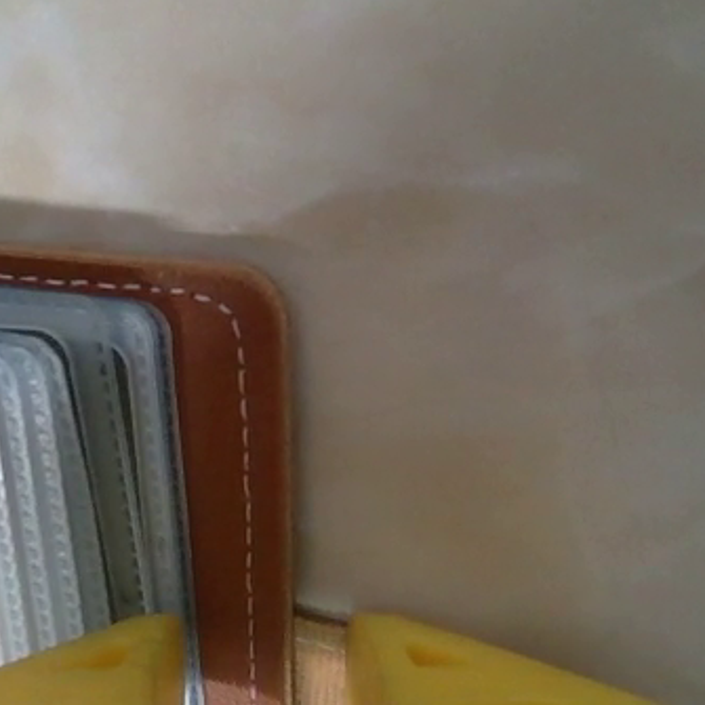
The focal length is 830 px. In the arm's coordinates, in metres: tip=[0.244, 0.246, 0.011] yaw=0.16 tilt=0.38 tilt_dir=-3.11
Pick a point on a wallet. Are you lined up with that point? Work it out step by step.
Wallet: at (217, 314)
Going straight down, the gripper lands at: (269, 652)
Gap right in the picture ≈ -0.005 m
Gap up in the picture ≈ 0.040 m
Picture right, in the arm's axes = (cos(yaw), sin(yaw)) = (cos(0.16), sin(0.16)) = (0.987, 0.159)
Picture up, in the arm's axes = (-sin(yaw), cos(yaw)) = (-0.159, 0.987)
Move = gap right × picture right + gap up × picture up = -0.005 × (0.987, 0.159) + 0.040 × (-0.159, 0.987) = (-0.011, 0.039) m
New position = tip + move = (0.244, 0.246) + (-0.011, 0.039) = (0.233, 0.285) m
Length of the move = √((-0.011)² + 0.039²) = 0.041 m
Lined up (within 0.02 m)? 0.041 ≥ 0.02, so no
